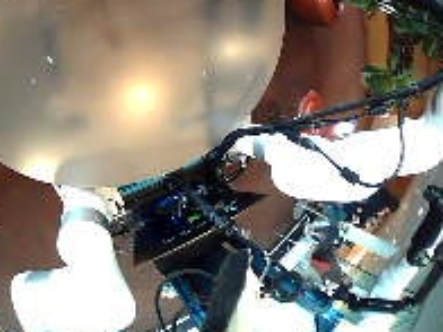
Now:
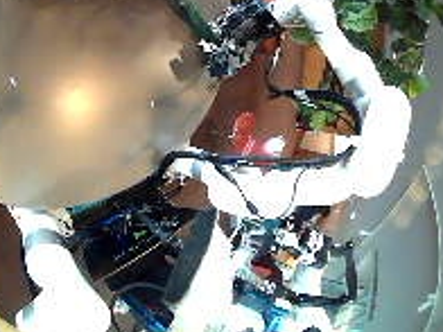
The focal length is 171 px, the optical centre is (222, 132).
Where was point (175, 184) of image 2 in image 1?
[235, 166]
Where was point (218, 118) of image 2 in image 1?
[279, 100]
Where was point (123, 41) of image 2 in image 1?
[165, 12]
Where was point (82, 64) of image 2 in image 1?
[124, 38]
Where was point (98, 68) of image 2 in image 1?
[142, 41]
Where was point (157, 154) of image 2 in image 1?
[214, 131]
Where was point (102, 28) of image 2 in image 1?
[141, 1]
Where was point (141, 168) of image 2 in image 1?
[197, 146]
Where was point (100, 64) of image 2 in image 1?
[143, 36]
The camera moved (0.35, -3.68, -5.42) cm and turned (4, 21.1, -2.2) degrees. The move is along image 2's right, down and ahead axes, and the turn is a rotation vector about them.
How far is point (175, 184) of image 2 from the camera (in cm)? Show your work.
Same point in image 1: (235, 166)
Lens distortion: small
Corrected for the turn = (235, 166) rotated by (-4, -21.1, 2.2) degrees = (169, 180)
Parallax in x = 169 - 175 = -6 px, too small to triangulate
Depth by eye ≈ 58.3 cm
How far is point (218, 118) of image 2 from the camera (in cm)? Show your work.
Same point in image 1: (279, 100)
Lens distortion: small
Corrected for the turn = (279, 100) rotated by (-4, -21.1, 2.2) degrees = (215, 115)
Parallax in x = 215 - 218 = -3 px, too small to triangulate
Depth by eye ≈ 199.5 cm
